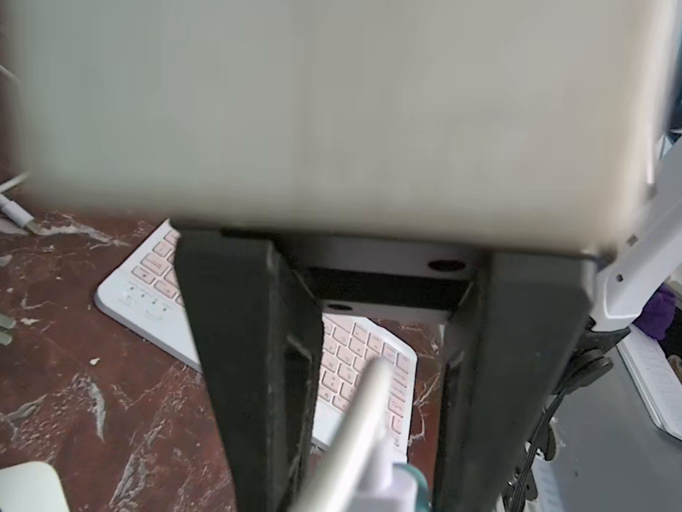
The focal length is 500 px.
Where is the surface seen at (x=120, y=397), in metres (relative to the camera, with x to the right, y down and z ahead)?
(-0.128, 0.079, 0.288)

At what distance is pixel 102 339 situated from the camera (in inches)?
12.06

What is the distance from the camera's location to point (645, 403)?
0.722 m

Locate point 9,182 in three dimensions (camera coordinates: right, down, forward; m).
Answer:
(-0.210, -0.041, 0.331)

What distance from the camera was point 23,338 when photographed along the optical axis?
0.280 m

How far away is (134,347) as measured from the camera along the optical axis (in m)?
0.315

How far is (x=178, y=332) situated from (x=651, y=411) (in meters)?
0.711

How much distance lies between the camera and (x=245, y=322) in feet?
0.302

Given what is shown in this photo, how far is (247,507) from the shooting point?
3.73 inches

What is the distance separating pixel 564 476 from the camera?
480 millimetres

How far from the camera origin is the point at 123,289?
0.334 meters

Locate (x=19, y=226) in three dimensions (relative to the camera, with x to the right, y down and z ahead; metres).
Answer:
(-0.203, -0.015, 0.327)

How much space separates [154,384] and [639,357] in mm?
801

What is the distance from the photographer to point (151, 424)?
28.6cm
